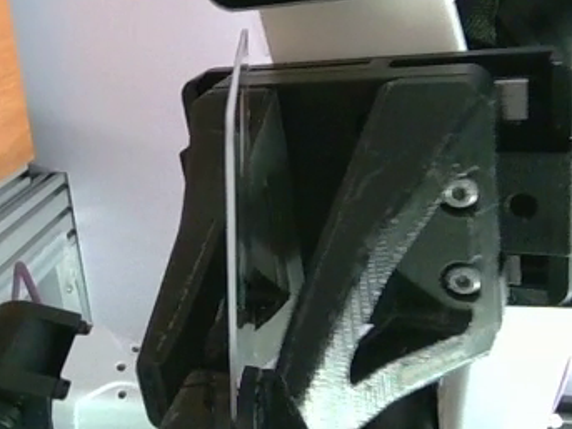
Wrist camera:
From where the picture was taken, pixel <160, 349> is about 4 inches away.
From where the picture was taken, pixel <107, 171> is about 29 inches away.
From where the picture was taken, pixel <514, 126> is about 6 inches away.
From where the picture was taken, pixel <280, 126> is about 6 inches away.
